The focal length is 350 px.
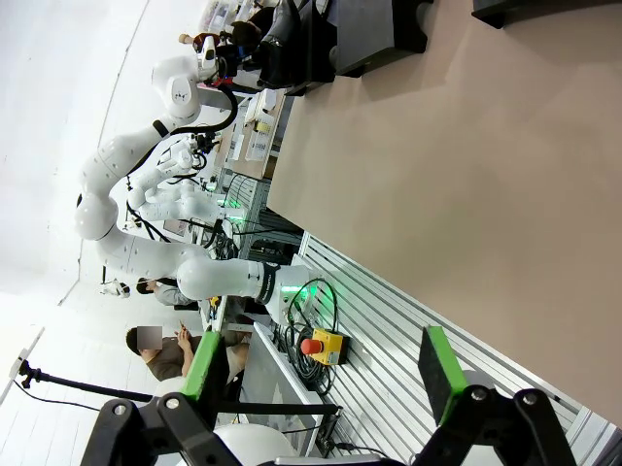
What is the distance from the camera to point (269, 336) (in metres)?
1.16

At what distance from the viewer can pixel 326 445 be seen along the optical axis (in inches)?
30.15

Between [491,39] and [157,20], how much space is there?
18.440 feet

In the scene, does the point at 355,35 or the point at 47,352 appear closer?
the point at 355,35

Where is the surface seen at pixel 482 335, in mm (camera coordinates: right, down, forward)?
(183, 102, 336)

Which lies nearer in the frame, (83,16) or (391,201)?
(391,201)

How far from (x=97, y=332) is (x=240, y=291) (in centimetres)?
339.0

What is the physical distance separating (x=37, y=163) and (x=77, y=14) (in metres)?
2.41

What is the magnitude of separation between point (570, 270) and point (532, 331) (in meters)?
0.07

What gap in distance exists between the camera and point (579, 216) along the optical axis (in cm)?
25.5

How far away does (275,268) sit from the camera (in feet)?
3.46

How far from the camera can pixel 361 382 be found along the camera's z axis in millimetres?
741

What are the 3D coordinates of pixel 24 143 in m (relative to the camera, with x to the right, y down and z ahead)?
(-4.147, -1.402, 3.726)

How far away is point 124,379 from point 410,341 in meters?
3.26

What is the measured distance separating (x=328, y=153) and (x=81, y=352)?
355.8 cm

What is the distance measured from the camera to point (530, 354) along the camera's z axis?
27.8 centimetres

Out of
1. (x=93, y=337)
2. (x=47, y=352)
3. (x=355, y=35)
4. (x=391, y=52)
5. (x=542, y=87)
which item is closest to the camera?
(x=542, y=87)

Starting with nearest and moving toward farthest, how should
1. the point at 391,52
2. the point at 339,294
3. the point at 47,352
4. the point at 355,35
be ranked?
the point at 391,52
the point at 355,35
the point at 339,294
the point at 47,352

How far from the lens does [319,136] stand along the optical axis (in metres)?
0.87

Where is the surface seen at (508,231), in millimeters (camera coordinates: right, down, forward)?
(210, -9, 333)

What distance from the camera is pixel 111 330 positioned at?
3526 millimetres

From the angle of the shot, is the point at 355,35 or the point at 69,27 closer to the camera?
the point at 355,35

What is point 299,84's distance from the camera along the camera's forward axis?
89.7cm
